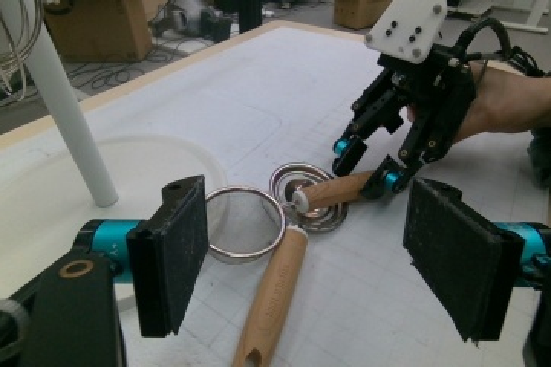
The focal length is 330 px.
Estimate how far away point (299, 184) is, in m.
0.297
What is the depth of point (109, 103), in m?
0.446
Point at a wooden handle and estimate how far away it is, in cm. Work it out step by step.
Pixel: (268, 312)
Opposite edges: (256, 293), (288, 304)
Span in pixels = √((288 - 256)² + (304 - 293)²) = 34 px
Actual span ≈ 2.1 cm
Depth = focal length × actual span / span in pixels = 330 × 2.1 / 34 = 20.4 cm
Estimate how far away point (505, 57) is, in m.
0.273
